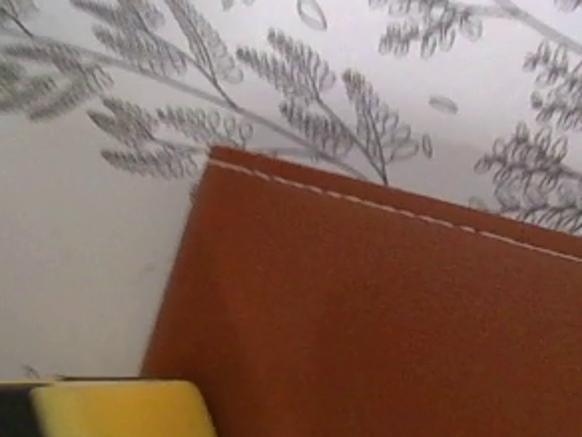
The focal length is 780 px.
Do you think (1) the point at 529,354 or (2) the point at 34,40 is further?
(2) the point at 34,40

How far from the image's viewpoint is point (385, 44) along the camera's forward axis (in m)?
0.141

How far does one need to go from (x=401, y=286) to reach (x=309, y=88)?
4.4cm

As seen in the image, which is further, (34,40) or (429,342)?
(34,40)

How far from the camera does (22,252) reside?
14.6 cm

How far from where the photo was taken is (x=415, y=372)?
0.380ft

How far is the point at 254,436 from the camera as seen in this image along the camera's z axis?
12.5 centimetres

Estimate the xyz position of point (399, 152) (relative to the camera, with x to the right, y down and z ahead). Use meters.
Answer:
(0.019, -0.012, 0.139)

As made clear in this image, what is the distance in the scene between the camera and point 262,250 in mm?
128

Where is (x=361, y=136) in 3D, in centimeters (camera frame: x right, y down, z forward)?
(1.3, -1.5, 14.0)

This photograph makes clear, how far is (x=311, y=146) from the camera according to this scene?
14.1 centimetres

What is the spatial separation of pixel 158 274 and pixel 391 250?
4.6 cm

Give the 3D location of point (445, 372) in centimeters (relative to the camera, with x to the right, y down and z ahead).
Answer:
(2.3, 2.3, 11.4)

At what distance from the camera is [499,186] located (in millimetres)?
137

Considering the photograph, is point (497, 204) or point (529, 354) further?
point (497, 204)

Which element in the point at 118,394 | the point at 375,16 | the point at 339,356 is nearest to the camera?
the point at 118,394

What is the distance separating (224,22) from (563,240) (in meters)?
0.073

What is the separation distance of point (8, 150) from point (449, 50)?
8.4 cm

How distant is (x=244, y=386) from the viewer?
12.6 centimetres

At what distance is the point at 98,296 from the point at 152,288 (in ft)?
0.034

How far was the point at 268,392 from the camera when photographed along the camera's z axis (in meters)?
0.124

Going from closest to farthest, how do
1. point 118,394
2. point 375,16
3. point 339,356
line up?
point 118,394, point 339,356, point 375,16
